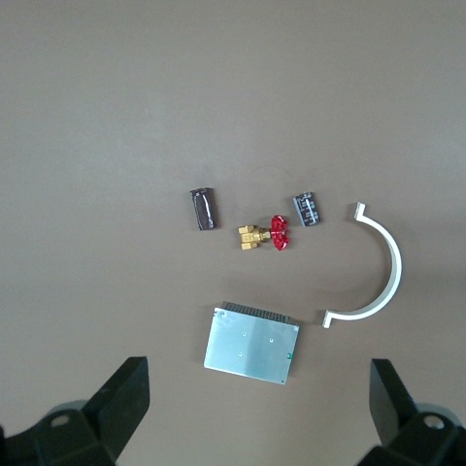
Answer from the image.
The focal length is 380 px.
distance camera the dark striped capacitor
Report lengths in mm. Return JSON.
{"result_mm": 554}
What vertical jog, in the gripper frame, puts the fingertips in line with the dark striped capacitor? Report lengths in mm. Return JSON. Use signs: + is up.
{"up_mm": 70}
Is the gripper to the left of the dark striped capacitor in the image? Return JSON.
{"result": true}
